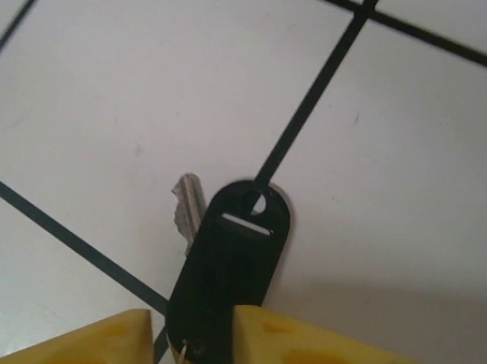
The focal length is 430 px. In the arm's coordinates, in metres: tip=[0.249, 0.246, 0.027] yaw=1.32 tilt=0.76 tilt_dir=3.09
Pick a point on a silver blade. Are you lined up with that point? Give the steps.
Silver blade: at (187, 206)
Where the gripper would land, going straight down: (204, 325)
Error right in the picture ≈ -0.004 m
Error up in the picture ≈ 0.032 m
Picture right, in the arm's axes = (cos(yaw), sin(yaw)) = (cos(1.32), sin(1.32)) = (0.248, 0.969)
Picture up, in the arm's axes = (-sin(yaw), cos(yaw)) = (-0.969, 0.248)
Move = error right · picture right + error up · picture up = -0.004 · (0.248, 0.969) + 0.032 · (-0.969, 0.248) = (-0.032, 0.004) m
Target = tip + move = (0.249, 0.246) + (-0.032, 0.004) = (0.217, 0.250) m
Distance to move = √((-0.032)² + 0.004²) = 0.032 m
Lined up (within 0.02 m)? 0.032 ≥ 0.02, so no
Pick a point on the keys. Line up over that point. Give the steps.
Keys: at (232, 261)
Where the gripper would land, going straight down: (204, 325)
Error right in the picture ≈ 0.007 m
Error up in the picture ≈ 0.016 m
Picture right, in the arm's axes = (cos(yaw), sin(yaw)) = (cos(1.32), sin(1.32)) = (0.248, 0.969)
Picture up, in the arm's axes = (-sin(yaw), cos(yaw)) = (-0.969, 0.248)
Move = error right · picture right + error up · picture up = 0.007 · (0.248, 0.969) + 0.016 · (-0.969, 0.248) = (-0.014, 0.011) m
Target = tip + move = (0.249, 0.246) + (-0.014, 0.011) = (0.235, 0.257) m
Distance to move = √((-0.014)² + 0.011²) = 0.018 m
Lined up before moving (within 0.02 m)? 0.018 < 0.02, so yes
